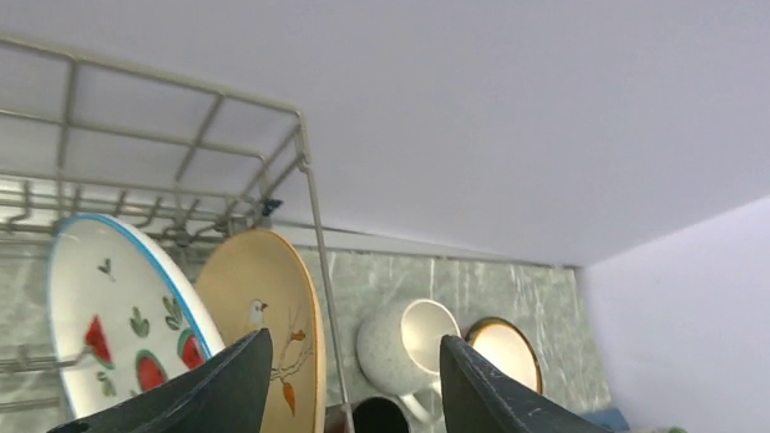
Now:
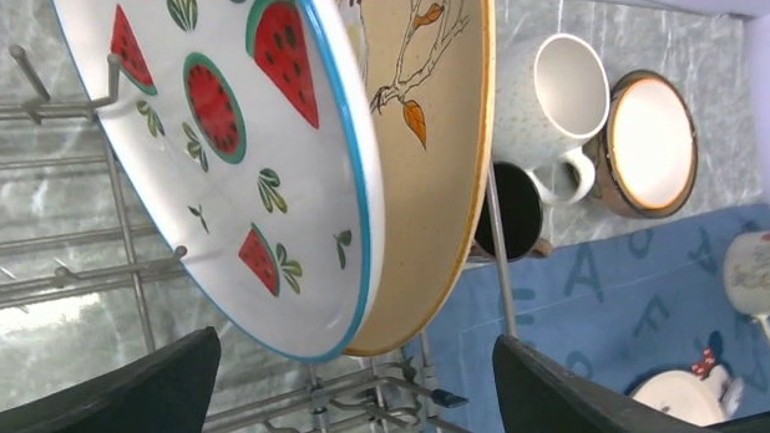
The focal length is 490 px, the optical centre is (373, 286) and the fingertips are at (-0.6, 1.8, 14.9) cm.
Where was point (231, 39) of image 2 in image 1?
[168, 347]
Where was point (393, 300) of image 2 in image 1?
out of view
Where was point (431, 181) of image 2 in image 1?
out of view
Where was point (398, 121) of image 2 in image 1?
[279, 393]
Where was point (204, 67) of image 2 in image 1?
[150, 359]
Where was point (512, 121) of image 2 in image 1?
[389, 361]
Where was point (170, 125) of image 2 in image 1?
[120, 390]
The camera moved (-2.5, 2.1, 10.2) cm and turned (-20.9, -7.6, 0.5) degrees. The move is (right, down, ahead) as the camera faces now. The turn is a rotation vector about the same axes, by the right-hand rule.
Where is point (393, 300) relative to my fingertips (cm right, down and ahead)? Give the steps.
Match in image 1: out of view, so can't triangulate
Estimated depth ≈ 18.0 cm
Right of the camera = (x - centre x) * depth / focal length = (393 - 373) * 18.0 / 490 = 0.7 cm
Down from the camera = (y - centre y) * depth / focal length = (300 - 286) * 18.0 / 490 = 0.5 cm
Offset = (right, down, depth) - fingertips = (0.7, 0.5, 18.0) - (-0.6, 1.8, 14.9) = (1.3, -1.3, 3.1) cm
Between the fingers? no
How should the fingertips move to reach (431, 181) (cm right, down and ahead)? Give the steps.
Match in image 1: out of view, so can't triangulate
Estimated depth ≈ 16.7 cm
Right of the camera = (x - centre x) * depth / focal length = (431 - 373) * 16.7 / 490 = 2.0 cm
Down from the camera = (y - centre y) * depth / focal length = (181 - 286) * 16.7 / 490 = -3.6 cm
Offset = (right, down, depth) - fingertips = (2.0, -3.6, 16.7) - (-0.6, 1.8, 14.9) = (2.6, -5.4, 1.8) cm
Between the fingers? no
